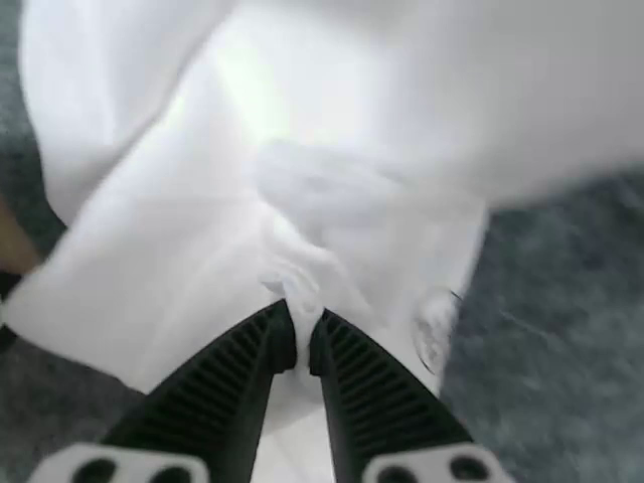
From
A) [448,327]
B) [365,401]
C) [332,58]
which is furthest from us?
[448,327]

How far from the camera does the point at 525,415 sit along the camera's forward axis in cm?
17.7

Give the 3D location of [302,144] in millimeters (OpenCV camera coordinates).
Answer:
(-9, -29, 133)

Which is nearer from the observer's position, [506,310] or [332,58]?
[332,58]

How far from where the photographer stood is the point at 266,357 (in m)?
0.110

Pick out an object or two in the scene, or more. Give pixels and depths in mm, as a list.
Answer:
- white shirt (301,151): 133 mm

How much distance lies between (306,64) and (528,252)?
0.317 ft

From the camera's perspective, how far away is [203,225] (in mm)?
137

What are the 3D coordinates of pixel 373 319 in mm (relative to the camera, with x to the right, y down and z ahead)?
(14, 25, 146)

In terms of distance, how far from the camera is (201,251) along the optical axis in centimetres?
14.0

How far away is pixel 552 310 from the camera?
164mm

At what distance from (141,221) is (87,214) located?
1.4cm

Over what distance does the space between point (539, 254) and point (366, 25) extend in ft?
0.311

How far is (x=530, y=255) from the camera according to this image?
15.7 centimetres

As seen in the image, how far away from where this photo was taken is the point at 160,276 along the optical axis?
0.459 feet

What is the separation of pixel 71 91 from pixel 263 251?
6.7 centimetres

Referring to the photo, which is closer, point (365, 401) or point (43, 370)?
point (365, 401)

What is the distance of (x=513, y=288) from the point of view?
16.1 centimetres
